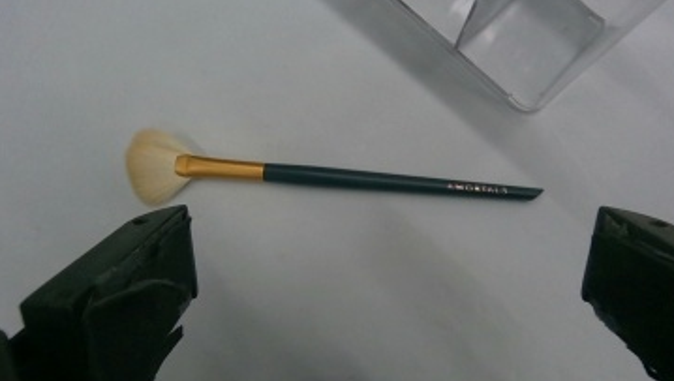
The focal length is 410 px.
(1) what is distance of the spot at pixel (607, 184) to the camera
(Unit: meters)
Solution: 0.162 m.
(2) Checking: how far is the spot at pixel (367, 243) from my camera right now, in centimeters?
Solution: 16.0 cm.
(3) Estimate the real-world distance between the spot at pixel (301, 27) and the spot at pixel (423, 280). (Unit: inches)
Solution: 4.7 in.
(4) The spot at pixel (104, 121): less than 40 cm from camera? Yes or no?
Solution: Yes.
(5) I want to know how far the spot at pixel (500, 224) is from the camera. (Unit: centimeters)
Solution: 16.0 cm.
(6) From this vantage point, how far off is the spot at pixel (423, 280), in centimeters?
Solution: 15.6 cm.
